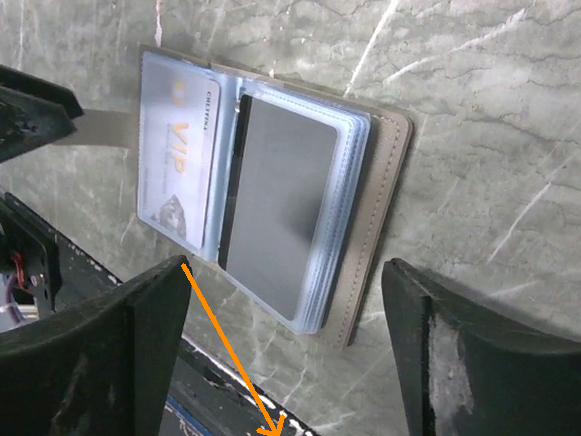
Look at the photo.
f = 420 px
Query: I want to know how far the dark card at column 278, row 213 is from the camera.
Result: The camera is 17.4 cm from the dark card at column 278, row 213.
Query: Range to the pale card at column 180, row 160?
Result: The pale card at column 180, row 160 sits about 21.1 cm away.
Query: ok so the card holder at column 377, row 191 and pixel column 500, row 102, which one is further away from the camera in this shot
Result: Looks like the card holder at column 377, row 191.
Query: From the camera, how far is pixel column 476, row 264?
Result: 13.9 cm, roughly.
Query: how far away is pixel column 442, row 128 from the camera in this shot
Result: The depth is 13.7 cm.
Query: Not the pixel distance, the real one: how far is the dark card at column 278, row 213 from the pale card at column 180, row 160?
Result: 6.9 cm or so.
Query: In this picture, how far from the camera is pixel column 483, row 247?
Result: 13.6 cm or so.
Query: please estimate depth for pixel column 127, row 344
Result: Around 10.0 cm.
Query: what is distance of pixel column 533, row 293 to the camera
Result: Pixel column 533, row 293 sits about 12.9 cm away.
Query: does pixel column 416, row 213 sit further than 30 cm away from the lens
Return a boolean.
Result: false
